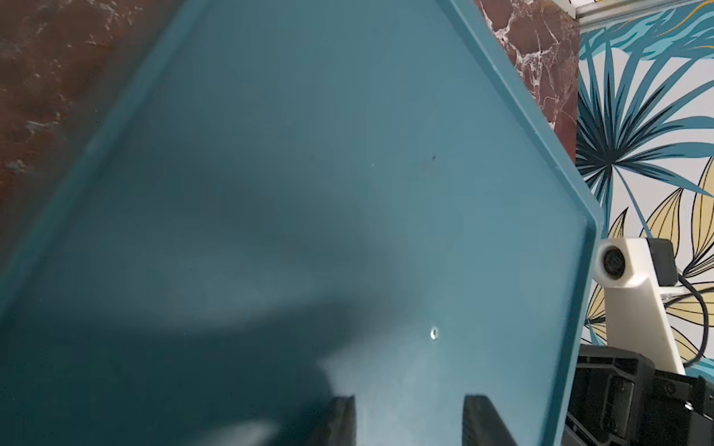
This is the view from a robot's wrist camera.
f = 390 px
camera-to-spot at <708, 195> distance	58.4 cm
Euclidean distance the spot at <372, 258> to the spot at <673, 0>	83.4 cm
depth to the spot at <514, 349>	15.7 cm
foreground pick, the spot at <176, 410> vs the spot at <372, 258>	the spot at <176, 410>
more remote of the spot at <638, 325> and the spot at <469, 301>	the spot at <638, 325>
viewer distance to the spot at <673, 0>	60.0 cm
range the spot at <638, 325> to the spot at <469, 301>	21.5 cm
